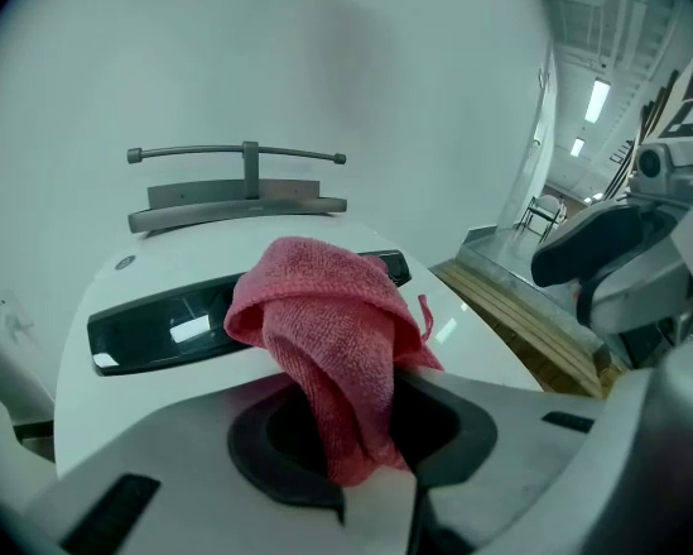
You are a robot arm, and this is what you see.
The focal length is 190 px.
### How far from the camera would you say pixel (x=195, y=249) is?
About 15.0 centimetres from the camera.

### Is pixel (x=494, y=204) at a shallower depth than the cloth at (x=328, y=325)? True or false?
False

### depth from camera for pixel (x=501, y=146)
About 75.5 centimetres from the camera.

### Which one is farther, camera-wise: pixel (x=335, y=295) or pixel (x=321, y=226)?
Pixel (x=321, y=226), I'd say.

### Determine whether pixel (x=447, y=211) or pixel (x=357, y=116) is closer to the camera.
That's pixel (x=357, y=116).

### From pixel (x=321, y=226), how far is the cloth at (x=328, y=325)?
~19.5 centimetres

